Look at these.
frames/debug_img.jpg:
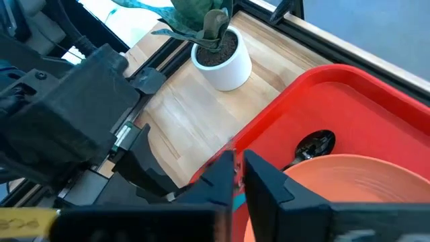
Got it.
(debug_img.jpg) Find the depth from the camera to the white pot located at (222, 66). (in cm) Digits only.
36.3
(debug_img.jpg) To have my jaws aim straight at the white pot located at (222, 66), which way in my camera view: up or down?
up
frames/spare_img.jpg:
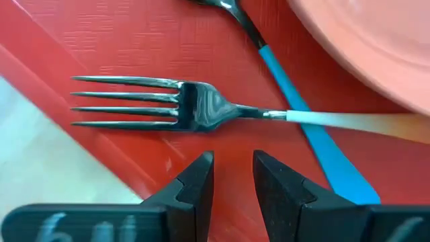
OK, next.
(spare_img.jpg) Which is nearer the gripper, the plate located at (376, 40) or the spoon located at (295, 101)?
spoon
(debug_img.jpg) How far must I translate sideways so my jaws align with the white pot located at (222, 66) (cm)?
left by 0.6
